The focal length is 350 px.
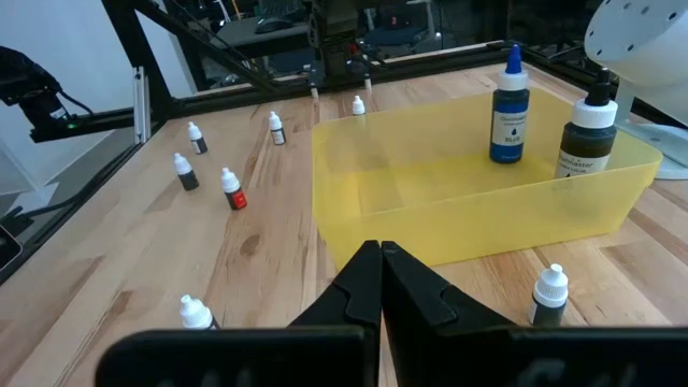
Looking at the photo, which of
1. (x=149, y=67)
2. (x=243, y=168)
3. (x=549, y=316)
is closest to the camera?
(x=549, y=316)

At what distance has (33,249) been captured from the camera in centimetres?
40.0

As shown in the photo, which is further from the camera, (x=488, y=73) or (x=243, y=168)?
(x=488, y=73)

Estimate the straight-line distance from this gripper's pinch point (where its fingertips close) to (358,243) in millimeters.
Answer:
152

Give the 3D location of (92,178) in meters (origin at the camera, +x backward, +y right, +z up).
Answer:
(-0.533, -0.389, 0.024)

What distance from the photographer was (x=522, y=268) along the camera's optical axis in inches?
10.34

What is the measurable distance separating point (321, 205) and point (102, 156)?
0.53 m

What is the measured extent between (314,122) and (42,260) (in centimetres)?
40.1

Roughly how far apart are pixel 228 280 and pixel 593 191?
296mm

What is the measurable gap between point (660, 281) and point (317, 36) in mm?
604

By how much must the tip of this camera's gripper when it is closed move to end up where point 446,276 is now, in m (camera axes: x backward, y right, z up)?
(-0.160, 0.066, -0.045)

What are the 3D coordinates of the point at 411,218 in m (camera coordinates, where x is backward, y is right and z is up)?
(-0.247, 0.046, -0.017)

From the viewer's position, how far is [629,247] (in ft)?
0.86

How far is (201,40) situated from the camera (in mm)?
690

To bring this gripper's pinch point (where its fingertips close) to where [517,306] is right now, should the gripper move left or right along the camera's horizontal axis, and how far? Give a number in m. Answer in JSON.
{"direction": "right", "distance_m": 0.105}

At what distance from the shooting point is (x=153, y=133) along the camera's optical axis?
2.263 feet

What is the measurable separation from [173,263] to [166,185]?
0.605 feet

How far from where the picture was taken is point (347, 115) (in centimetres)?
59.1

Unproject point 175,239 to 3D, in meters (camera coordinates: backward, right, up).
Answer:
(-0.374, -0.182, -0.048)

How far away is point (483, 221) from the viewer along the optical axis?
255 mm

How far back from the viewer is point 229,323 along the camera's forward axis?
268 millimetres

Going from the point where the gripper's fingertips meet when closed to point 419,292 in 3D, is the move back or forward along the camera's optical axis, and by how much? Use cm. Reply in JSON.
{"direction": "back", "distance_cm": 3.8}

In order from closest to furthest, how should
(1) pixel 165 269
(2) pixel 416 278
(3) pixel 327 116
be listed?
(2) pixel 416 278, (1) pixel 165 269, (3) pixel 327 116

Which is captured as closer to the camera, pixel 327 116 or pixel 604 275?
pixel 604 275

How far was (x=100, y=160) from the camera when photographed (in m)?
0.59

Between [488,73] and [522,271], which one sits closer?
[522,271]

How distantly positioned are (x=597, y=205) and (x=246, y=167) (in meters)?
0.40
